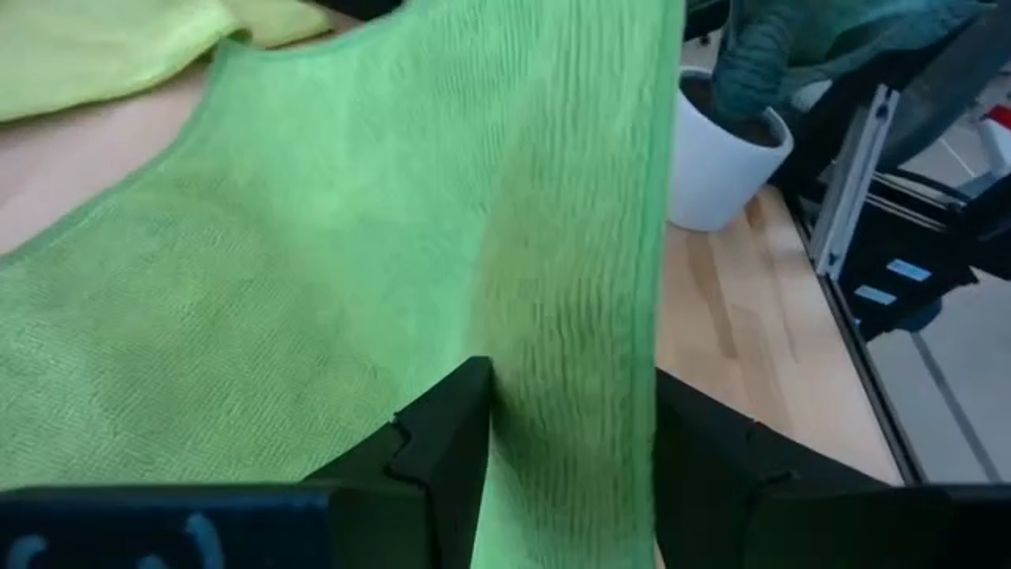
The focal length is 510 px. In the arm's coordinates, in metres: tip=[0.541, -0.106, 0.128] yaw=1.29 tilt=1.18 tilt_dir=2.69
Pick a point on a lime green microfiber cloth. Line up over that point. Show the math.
Lime green microfiber cloth: pixel (390, 218)
Where the gripper would land: (557, 378)
Offset right in the image ≈ -0.041 m
Offset up in the image ≈ 0.118 m
Image right, in the arm's axes = (cos(yaw), sin(yaw)) = (cos(1.29), sin(1.29)) = (0.277, 0.961)
Image up, in the arm's axes = (-sin(yaw), cos(yaw)) = (-0.961, 0.277)
Move = offset right × image right + offset up × image up = -0.041 × (0.277, 0.961) + 0.118 × (-0.961, 0.277) = (-0.125, -0.007) m
New position = tip + move = (0.541, -0.106) + (-0.125, -0.007) = (0.416, -0.113) m
Distance to move = √((-0.125)² + (-0.007)²) = 0.125 m
Lined up to begin with (within 0.02 m)? 0.125 ≥ 0.02, so no
